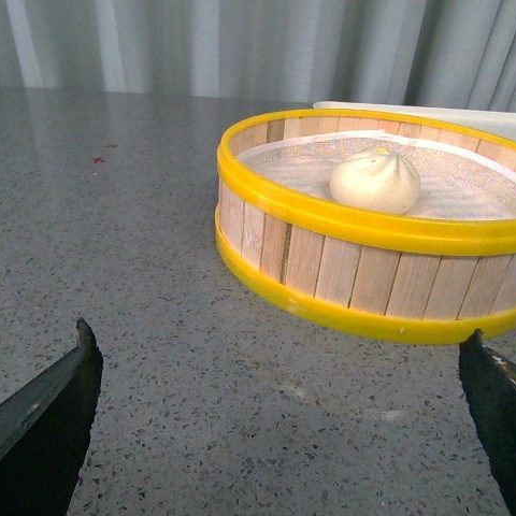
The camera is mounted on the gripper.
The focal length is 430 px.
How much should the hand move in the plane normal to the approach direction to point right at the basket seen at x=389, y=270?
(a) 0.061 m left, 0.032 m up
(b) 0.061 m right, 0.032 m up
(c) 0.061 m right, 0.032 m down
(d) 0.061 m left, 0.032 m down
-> (c)
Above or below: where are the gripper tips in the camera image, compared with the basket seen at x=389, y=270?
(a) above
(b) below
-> (b)
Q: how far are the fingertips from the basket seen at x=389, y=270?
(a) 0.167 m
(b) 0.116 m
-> (b)
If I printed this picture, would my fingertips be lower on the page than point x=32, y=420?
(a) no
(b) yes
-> (a)
